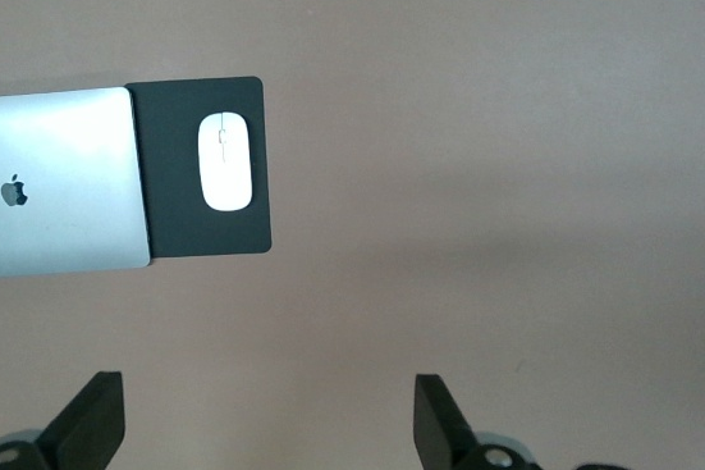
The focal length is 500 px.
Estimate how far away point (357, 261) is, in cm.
60.6
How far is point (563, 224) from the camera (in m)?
0.601
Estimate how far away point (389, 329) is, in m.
0.620
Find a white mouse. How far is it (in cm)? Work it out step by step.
Pixel: (223, 129)
Edges: (221, 113), (228, 210)
Size in pixels = √((228 - 221)² + (210 - 113)²) = 97 px
True size ≈ 11.3 cm
Depth = focal length × true size / size in pixels = 500 × 11.3 / 97 = 58.2 cm
